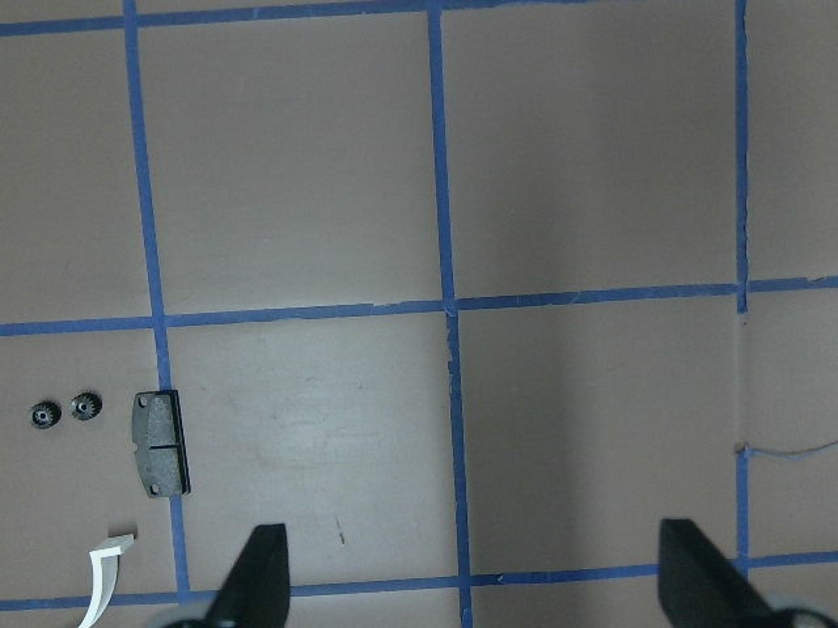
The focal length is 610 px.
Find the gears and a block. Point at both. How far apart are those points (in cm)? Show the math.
Gears: pixel (45, 415), depth ~ 49.9 cm
Block: pixel (161, 445), depth ~ 49.8 cm
Offset across the image ~ 10.0 cm
Depth offset = 49.9 - 49.8 = 0.1 cm
Distance = sqrt(offset across the image**2 + depth offset**2) = sqrt(10.0**2 + 0.1**2) = 10.0 cm
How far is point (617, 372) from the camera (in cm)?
50.7
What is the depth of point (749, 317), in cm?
50.5
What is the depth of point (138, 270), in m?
0.494
